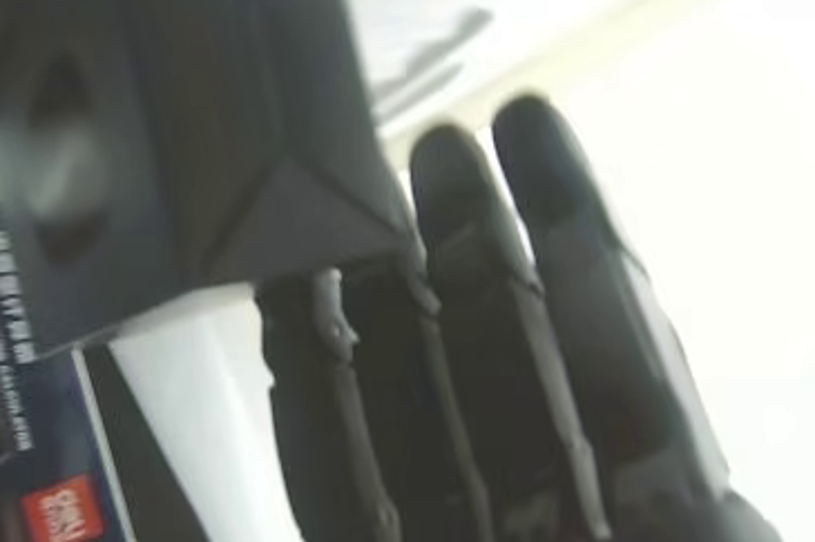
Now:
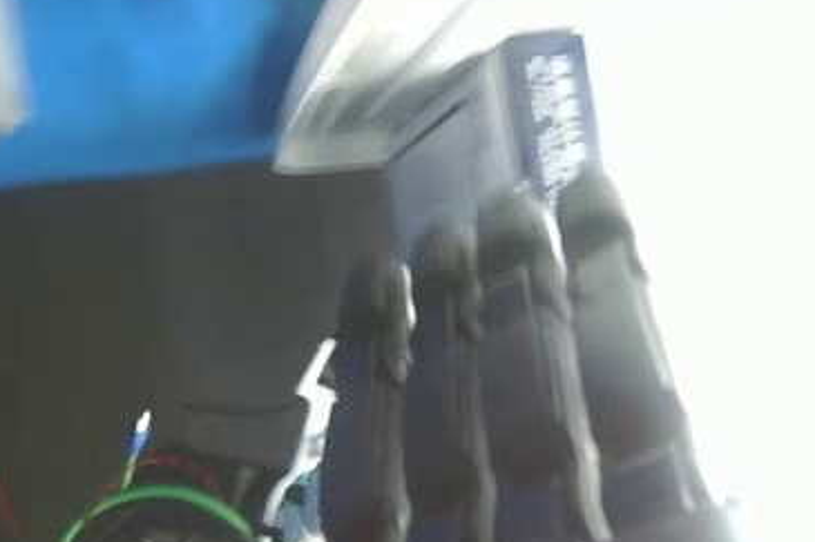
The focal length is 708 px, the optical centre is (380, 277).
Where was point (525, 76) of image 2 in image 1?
out of view
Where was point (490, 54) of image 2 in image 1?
out of view
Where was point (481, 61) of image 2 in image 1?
out of view
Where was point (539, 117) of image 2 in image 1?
out of view
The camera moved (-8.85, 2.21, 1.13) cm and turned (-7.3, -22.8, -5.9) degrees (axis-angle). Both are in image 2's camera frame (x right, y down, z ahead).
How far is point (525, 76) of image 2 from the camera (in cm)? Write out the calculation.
In image 1: out of view, so can't triangulate
Estimated depth ≈ 24.8 cm
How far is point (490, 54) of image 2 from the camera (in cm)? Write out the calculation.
In image 1: out of view, so can't triangulate
Estimated depth ≈ 24.9 cm
